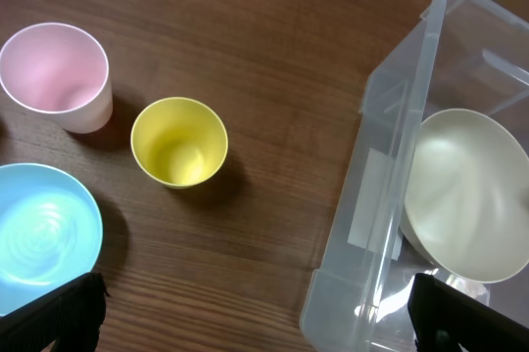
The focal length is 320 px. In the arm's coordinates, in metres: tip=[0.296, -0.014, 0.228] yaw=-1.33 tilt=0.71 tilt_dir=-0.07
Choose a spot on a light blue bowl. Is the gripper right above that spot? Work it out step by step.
Light blue bowl: pixel (24, 219)
Going straight down, the gripper lands at: (198, 257)
Error right in the image ≈ -0.159 m
Error up in the image ≈ 0.034 m
Image right, in the arm's axes = (cos(yaw), sin(yaw)) = (cos(-1.33), sin(-1.33)) = (0.238, -0.971)
Image up, in the arm's axes = (-sin(yaw), cos(yaw)) = (0.971, 0.238)
Move = error right × image right + error up × image up = -0.159 × (0.238, -0.971) + 0.034 × (0.971, 0.238) = (-0.005, 0.162) m
Target = tip + move = (0.296, -0.014) + (-0.005, 0.162) = (0.291, 0.148) m
Distance to move = √((-0.005)² + 0.162²) = 0.162 m
Lined up (within 0.02 m)? 0.162 ≥ 0.02, so no
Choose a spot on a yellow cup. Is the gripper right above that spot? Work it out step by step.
Yellow cup: pixel (178, 138)
Going straight down, the gripper lands at: (198, 257)
Error right in the image ≈ -0.026 m
Error up in the image ≈ 0.120 m
Image right, in the arm's axes = (cos(yaw), sin(yaw)) = (cos(-1.33), sin(-1.33)) = (0.238, -0.971)
Image up, in the arm's axes = (-sin(yaw), cos(yaw)) = (0.971, 0.238)
Move = error right × image right + error up × image up = -0.026 × (0.238, -0.971) + 0.120 × (0.971, 0.238) = (0.110, 0.054) m
Target = tip + move = (0.296, -0.014) + (0.110, 0.054) = (0.406, 0.040) m
Distance to move = √(0.110² + 0.054²) = 0.123 m
Lined up (within 0.02 m)? 0.123 ≥ 0.02, so no
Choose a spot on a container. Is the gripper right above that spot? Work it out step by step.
Container: pixel (475, 62)
Going straight down, the gripper lands at: (198, 257)
Error right in the image ≈ 0.264 m
Error up in the image ≈ 0.197 m
Image right, in the arm's axes = (cos(yaw), sin(yaw)) = (cos(-1.33), sin(-1.33)) = (0.238, -0.971)
Image up, in the arm's axes = (-sin(yaw), cos(yaw)) = (0.971, 0.238)
Move = error right × image right + error up × image up = 0.264 × (0.238, -0.971) + 0.197 × (0.971, 0.238) = (0.254, -0.209) m
Target = tip + move = (0.296, -0.014) + (0.254, -0.209) = (0.550, -0.223) m
Distance to move = √(0.254² + (-0.209)²) = 0.329 m
Lined up (within 0.02 m)? 0.329 ≥ 0.02, so no
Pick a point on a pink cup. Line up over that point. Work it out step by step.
Pink cup: pixel (53, 62)
Going straight down, the gripper lands at: (198, 257)
Error right in the image ≈ -0.139 m
Error up in the image ≈ 0.171 m
Image right, in the arm's axes = (cos(yaw), sin(yaw)) = (cos(-1.33), sin(-1.33)) = (0.238, -0.971)
Image up, in the arm's axes = (-sin(yaw), cos(yaw)) = (0.971, 0.238)
Move = error right × image right + error up × image up = -0.139 × (0.238, -0.971) + 0.171 × (0.971, 0.238) = (0.133, 0.176) m
Target = tip + move = (0.296, -0.014) + (0.133, 0.176) = (0.429, 0.162) m
Distance to move = √(0.133² + 0.176²) = 0.221 m
Lined up before the move (within 0.02 m)? 0.221 ≥ 0.02, so no
